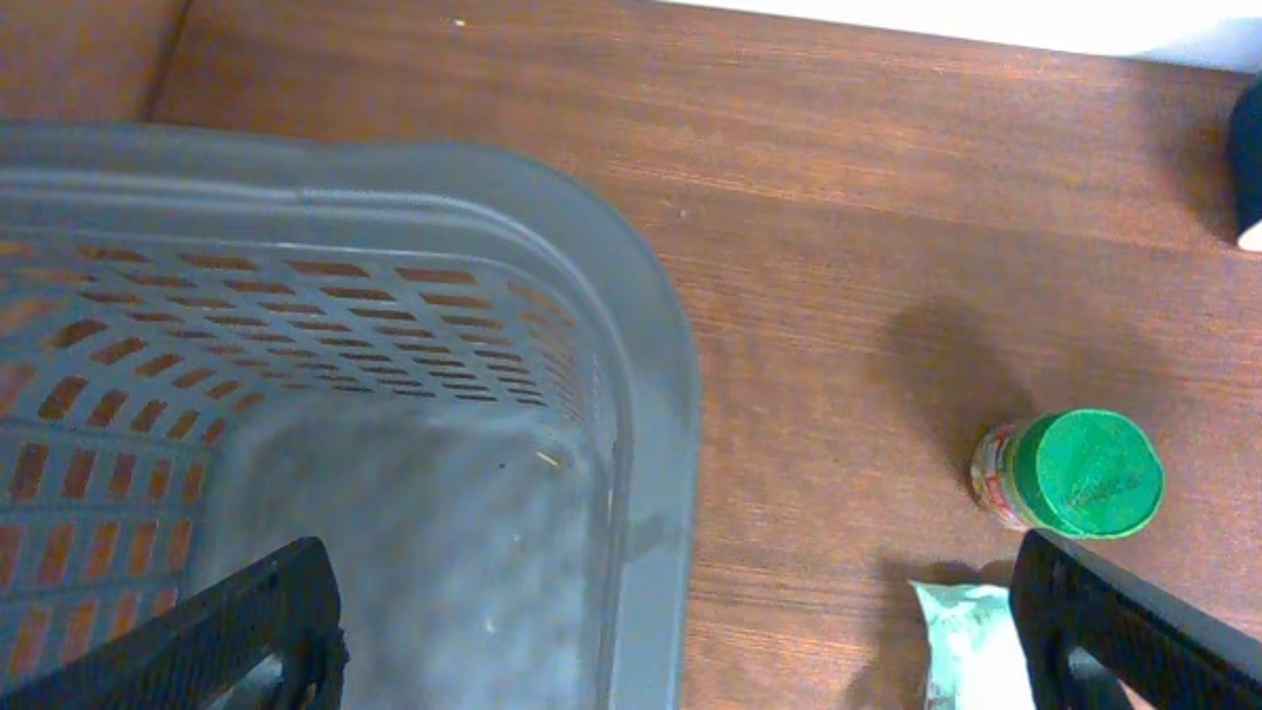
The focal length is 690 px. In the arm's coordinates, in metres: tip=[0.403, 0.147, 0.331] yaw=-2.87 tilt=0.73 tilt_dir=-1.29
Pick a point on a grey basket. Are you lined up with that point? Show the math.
Grey basket: pixel (349, 347)
Going straight down, the gripper lands at: (675, 553)
Error right in the picture ≈ -0.154 m
Error up in the picture ≈ 0.083 m
Picture right, in the arm's axes = (cos(yaw), sin(yaw)) = (cos(-2.87), sin(-2.87)) = (-0.963, -0.268)
Picture up, in the arm's axes = (-sin(yaw), cos(yaw)) = (0.268, -0.963)
Move = error right * picture right + error up * picture up = -0.154 * (-0.963, -0.268) + 0.083 * (0.268, -0.963) = (0.171, -0.039) m
New position = tip + move = (0.403, 0.147) + (0.171, -0.039) = (0.574, 0.108) m
Length of the move = sqrt(0.171^2 + (-0.039)^2) = 0.175 m
Lined up (within 0.02 m)? 0.175 >= 0.02, so no
